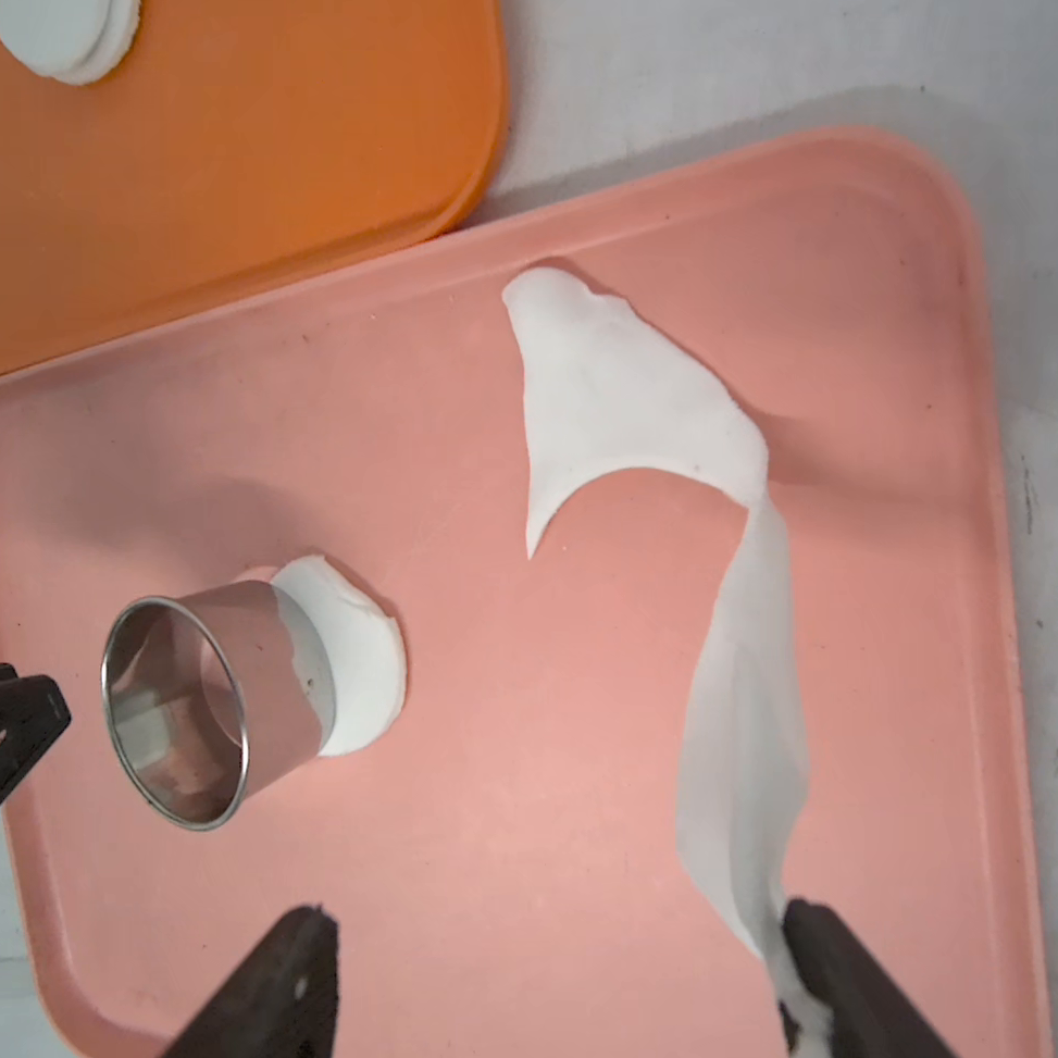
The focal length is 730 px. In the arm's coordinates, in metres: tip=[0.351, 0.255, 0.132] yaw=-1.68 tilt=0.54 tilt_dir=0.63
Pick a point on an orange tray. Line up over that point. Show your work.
Orange tray: pixel (279, 101)
Where the gripper would land: (720, 697)
Gap right in the picture: about -0.143 m
Gap up in the picture: about 0.167 m
Picture right, in the arm's axes = (cos(yaw), sin(yaw)) = (cos(-1.68), sin(-1.68)) = (-0.109, -0.994)
Picture up, in the arm's axes = (-sin(yaw), cos(yaw)) = (0.994, -0.109)
Move = gap right * picture right + gap up * picture up = -0.143 * (-0.109, -0.994) + 0.167 * (0.994, -0.109) = (0.182, 0.124) m
Goal = tip + move = (0.351, 0.255) + (0.182, 0.124) = (0.533, 0.379) m
Length of the move = sqrt(0.182^2 + 0.124^2) = 0.220 m
Lined up to begin with (within 0.02 m)? 0.220 >= 0.02, so no
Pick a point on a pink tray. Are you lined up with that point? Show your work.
Pink tray: pixel (501, 783)
Where the gripper would land: (720, 697)
Gap right in the picture: about -0.068 m
Gap up in the picture: about -0.034 m
Picture right, in the arm's axes = (cos(yaw), sin(yaw)) = (cos(-1.68), sin(-1.68)) = (-0.109, -0.994)
Picture up, in the arm's axes = (-sin(yaw), cos(yaw)) = (0.994, -0.109)
Move = gap right * picture right + gap up * picture up = -0.068 * (-0.109, -0.994) + (-0.034) * (0.994, -0.109) = (-0.026, 0.071) m
Goal = tip + move = (0.351, 0.255) + (-0.026, 0.071) = (0.325, 0.326) m
Length of the move = sqrt((-0.026)^2 + 0.071^2) = 0.076 m
Lined up (within 0.02 m)? 0.076 >= 0.02, so no
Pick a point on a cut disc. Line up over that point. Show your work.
Cut disc: pixel (363, 667)
Where the gripper would land: (720, 697)
Gap right in the picture: about -0.117 m
Gap up in the picture: about -0.003 m
Picture right, in the arm's axes = (cos(yaw), sin(yaw)) = (cos(-1.68), sin(-1.68)) = (-0.109, -0.994)
Picture up, in the arm's axes = (-sin(yaw), cos(yaw)) = (0.994, -0.109)
Move = gap right * picture right + gap up * picture up = -0.117 * (-0.109, -0.994) + (-0.003) * (0.994, -0.109) = (0.010, 0.117) m
Goal = tip + move = (0.351, 0.255) + (0.010, 0.117) = (0.361, 0.372) m
Length of the move = sqrt(0.010^2 + 0.117^2) = 0.117 m
Lined up to begin with (within 0.02 m)? 0.117 >= 0.02, so no
